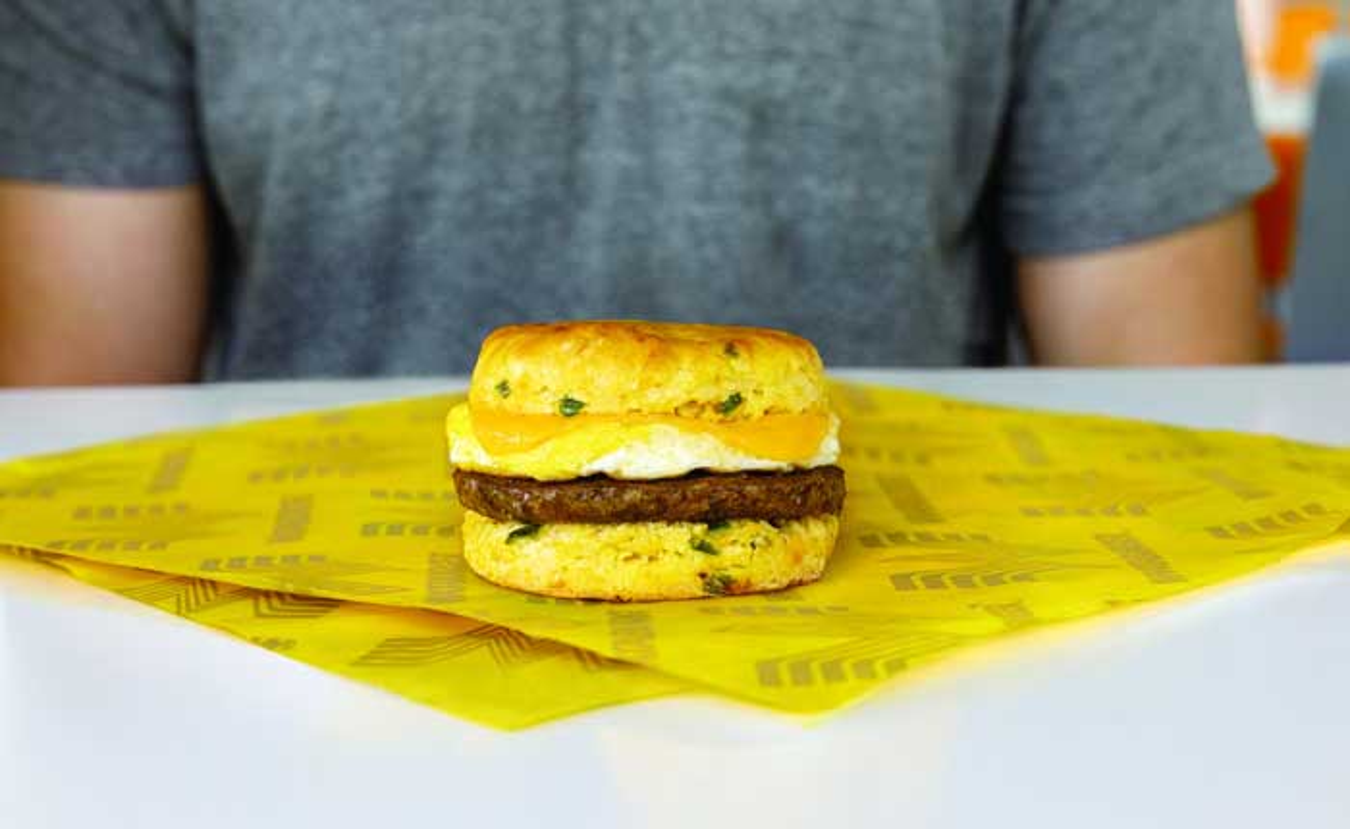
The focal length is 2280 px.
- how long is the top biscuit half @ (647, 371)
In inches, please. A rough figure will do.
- Roughly 3 inches at its longest.
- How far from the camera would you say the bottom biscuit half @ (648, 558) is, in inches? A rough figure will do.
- Maybe 22 inches.
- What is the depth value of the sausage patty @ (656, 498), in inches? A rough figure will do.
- About 22 inches.
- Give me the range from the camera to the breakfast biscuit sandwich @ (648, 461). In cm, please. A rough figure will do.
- 57 centimetres from the camera.
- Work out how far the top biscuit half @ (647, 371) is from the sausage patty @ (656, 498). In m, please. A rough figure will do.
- The distance is about 0.03 metres.
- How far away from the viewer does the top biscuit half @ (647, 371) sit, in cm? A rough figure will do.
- 57 centimetres, roughly.
